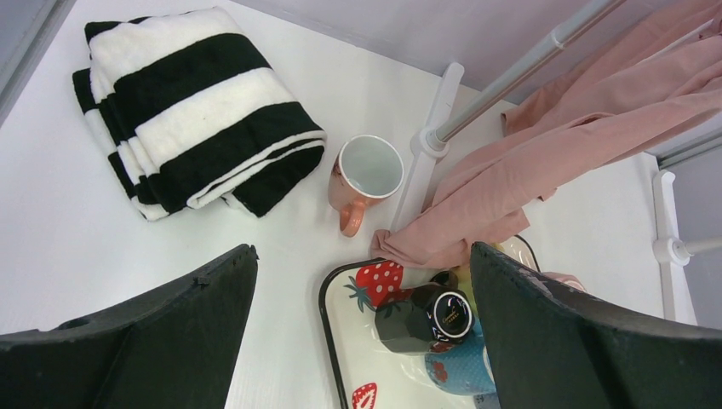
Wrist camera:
| further back: the surface at (669, 63) or the surface at (178, 155) | the surface at (178, 155) |
| estimated depth of the surface at (529, 369) | 9.6 centimetres |
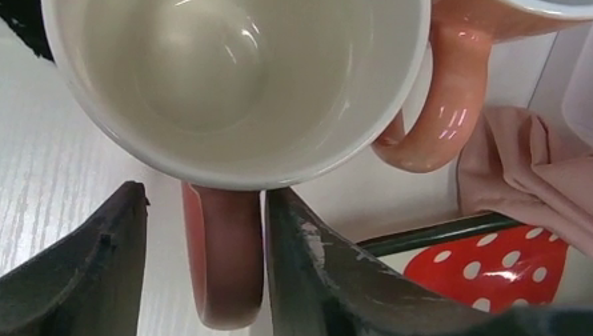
| further back: the surface at (353, 27) or the surface at (275, 82) | the surface at (275, 82) |
| estimated depth of the surface at (460, 40) | 15.2 centimetres |
